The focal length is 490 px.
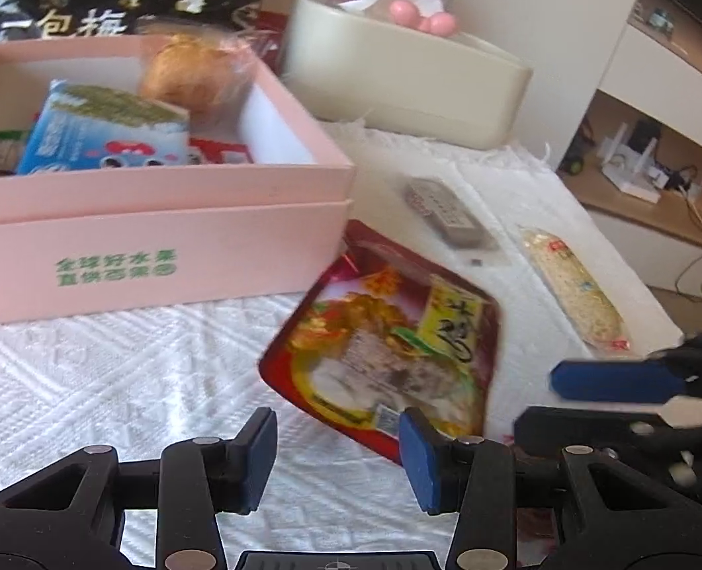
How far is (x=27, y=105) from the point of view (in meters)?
0.271

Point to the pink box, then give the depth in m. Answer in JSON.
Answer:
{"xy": [116, 233], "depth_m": 0.170}

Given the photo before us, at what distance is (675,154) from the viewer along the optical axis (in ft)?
5.181

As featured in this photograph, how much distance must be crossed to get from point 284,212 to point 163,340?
0.239 ft

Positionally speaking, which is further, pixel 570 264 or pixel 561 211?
pixel 561 211

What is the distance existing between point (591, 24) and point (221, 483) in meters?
1.204

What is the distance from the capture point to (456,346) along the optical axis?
0.222 m

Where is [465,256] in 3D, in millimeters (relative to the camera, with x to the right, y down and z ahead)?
(73, -18, 309)

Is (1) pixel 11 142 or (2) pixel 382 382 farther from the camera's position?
(1) pixel 11 142

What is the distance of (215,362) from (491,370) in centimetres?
12.6

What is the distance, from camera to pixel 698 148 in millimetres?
1559

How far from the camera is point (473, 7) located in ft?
2.948

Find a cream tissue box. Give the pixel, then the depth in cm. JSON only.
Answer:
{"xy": [401, 80], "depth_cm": 40.2}

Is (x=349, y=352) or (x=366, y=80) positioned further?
(x=366, y=80)

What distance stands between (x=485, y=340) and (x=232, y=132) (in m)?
0.221

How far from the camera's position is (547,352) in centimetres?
25.9

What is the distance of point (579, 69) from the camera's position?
1.004m

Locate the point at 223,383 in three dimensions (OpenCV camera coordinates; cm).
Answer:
(-5.0, 3.8, 18.6)

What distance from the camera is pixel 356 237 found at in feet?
0.834

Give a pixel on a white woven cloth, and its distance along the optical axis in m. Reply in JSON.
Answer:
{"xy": [2, 391], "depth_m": 0.149}
